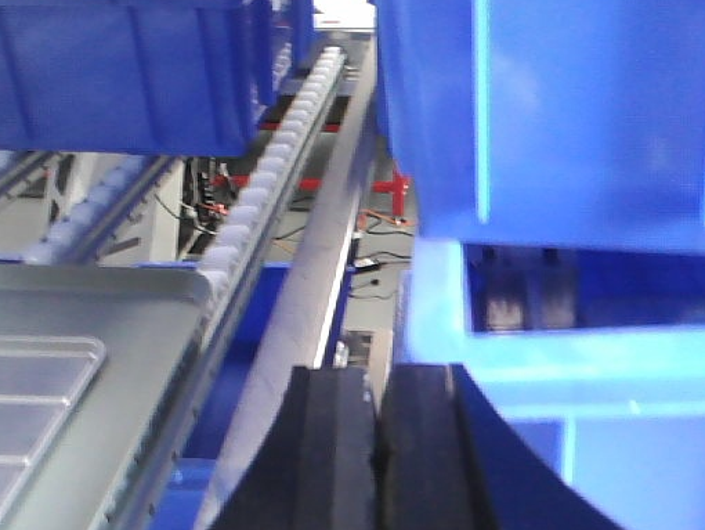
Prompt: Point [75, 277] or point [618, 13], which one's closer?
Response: point [618, 13]

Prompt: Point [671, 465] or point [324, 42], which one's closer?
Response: point [671, 465]

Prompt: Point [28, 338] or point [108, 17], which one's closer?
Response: point [28, 338]

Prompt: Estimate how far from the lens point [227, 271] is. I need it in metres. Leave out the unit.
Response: 0.517

